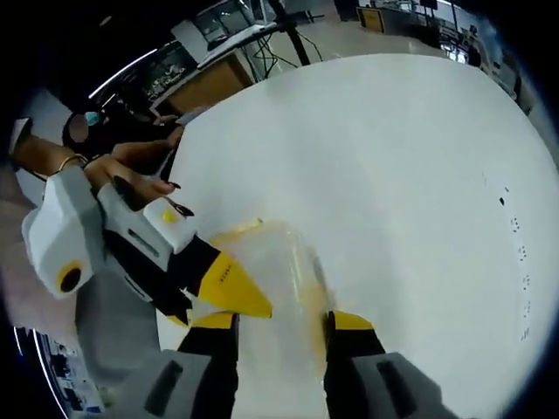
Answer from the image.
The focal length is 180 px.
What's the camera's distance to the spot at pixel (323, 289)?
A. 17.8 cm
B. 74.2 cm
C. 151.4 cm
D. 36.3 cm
A. 17.8 cm
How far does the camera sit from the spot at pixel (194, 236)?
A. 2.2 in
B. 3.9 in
B. 3.9 in
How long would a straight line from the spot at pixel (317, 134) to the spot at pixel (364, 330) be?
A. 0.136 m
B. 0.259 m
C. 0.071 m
B. 0.259 m
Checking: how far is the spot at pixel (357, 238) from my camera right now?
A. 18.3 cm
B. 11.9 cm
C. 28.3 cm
A. 18.3 cm
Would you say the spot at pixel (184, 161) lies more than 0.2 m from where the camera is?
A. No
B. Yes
B. Yes
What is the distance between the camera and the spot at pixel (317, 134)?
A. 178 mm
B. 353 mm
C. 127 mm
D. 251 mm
D. 251 mm
